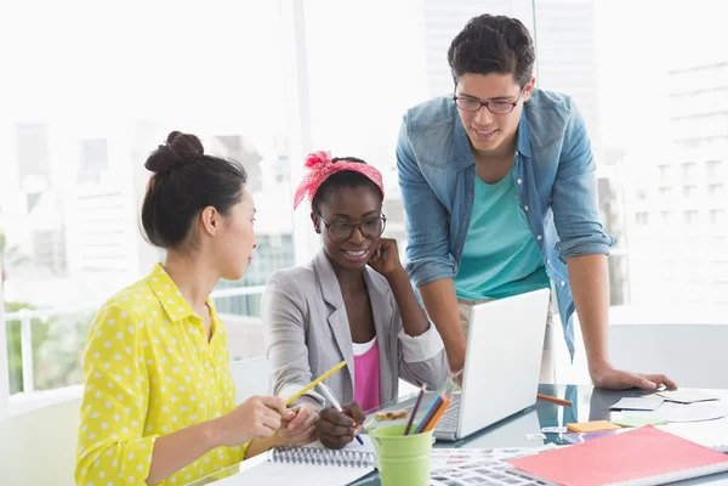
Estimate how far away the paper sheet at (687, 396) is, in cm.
160.4
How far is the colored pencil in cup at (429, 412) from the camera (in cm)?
102.2
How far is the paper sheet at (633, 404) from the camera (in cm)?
156.2
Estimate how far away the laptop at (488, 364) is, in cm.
146.7
